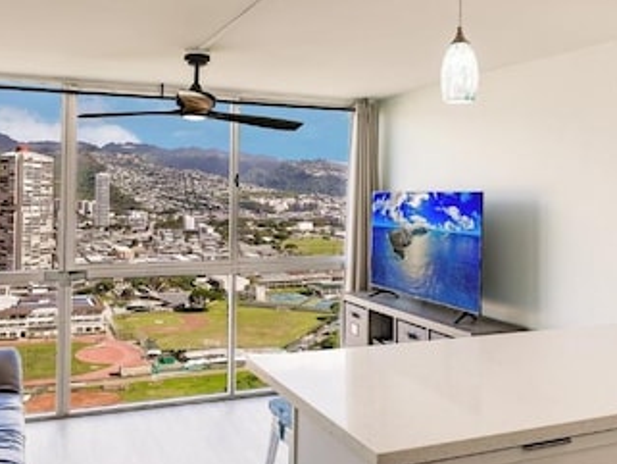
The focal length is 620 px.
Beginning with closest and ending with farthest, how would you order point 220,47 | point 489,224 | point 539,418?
point 539,418 → point 220,47 → point 489,224

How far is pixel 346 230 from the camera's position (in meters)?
5.14

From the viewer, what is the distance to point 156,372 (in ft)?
15.3

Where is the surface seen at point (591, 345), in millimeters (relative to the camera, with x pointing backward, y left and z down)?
(-2704, -1145, 453)

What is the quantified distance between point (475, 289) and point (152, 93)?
256 centimetres

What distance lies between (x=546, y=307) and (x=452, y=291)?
54 centimetres

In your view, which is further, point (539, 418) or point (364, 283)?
point (364, 283)

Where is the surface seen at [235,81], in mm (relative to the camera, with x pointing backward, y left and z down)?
(-4265, 516, -1055)

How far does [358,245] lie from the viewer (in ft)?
16.6

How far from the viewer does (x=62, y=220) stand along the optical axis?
166 inches

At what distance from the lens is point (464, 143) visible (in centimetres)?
421

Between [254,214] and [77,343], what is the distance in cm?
162

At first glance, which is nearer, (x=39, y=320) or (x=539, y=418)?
(x=539, y=418)

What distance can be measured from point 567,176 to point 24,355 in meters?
3.62

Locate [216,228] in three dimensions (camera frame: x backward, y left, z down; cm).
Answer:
(-479, 72, -4)

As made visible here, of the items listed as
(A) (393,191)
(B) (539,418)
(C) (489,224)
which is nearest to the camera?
(B) (539,418)

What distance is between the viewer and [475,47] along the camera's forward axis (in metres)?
3.25

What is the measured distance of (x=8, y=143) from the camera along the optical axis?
13.3ft

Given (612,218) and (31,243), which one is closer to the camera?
(612,218)

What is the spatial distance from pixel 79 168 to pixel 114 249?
0.63 metres

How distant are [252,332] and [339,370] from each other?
2.92 metres

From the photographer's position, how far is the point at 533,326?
3705mm

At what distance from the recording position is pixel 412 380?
2.08 m
